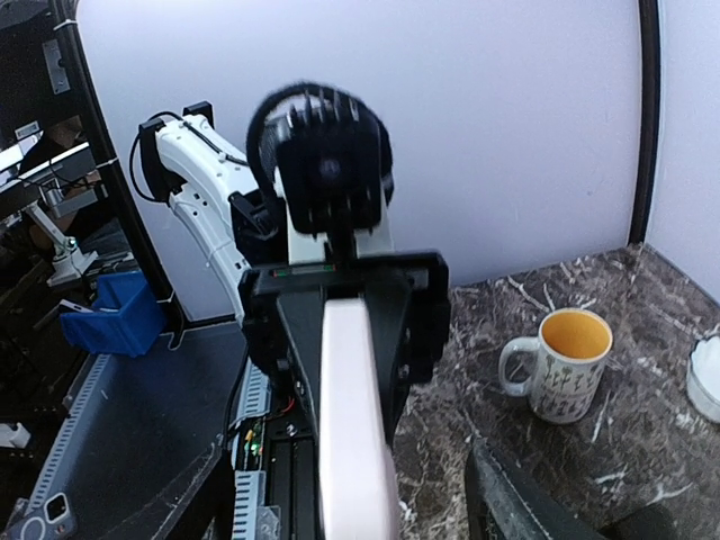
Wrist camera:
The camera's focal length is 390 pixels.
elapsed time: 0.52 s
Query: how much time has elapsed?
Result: 0.52 s have elapsed.
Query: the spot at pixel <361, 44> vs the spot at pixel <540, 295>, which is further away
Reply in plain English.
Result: The spot at pixel <540, 295>.
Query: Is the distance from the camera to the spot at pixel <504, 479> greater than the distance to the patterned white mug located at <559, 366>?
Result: no
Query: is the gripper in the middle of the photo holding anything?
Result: it looks like it's holding a long, pale pinkish-white object.
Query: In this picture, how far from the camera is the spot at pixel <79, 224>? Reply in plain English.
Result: I'd estimate 115.9 cm.
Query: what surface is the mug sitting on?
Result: a dark marble-patterned surface
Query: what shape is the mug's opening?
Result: the mug's opening is round.
